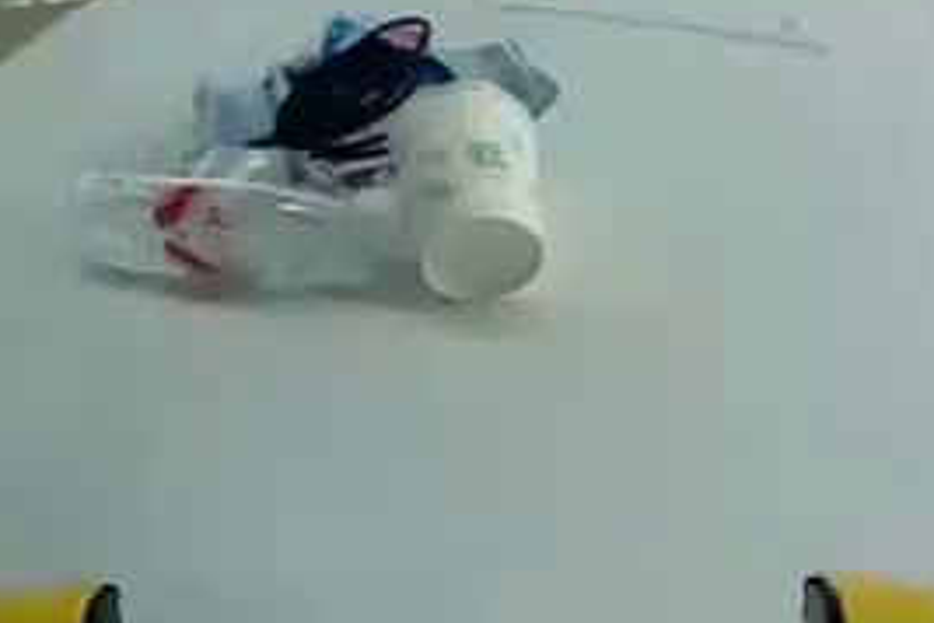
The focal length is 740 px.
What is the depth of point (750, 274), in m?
0.327
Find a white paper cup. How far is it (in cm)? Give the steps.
Position in the image: (463, 141)
Edge pixels: (458, 86), (479, 299)
Apparent size = √((479 - 458)² + (299 - 86)²) = 214 px
Real size ≈ 10.0 cm
Depth = focal length × real size / apparent size = 740 × 10.0 / 214 = 34.6 cm
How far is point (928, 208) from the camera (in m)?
0.356
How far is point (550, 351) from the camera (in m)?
0.302
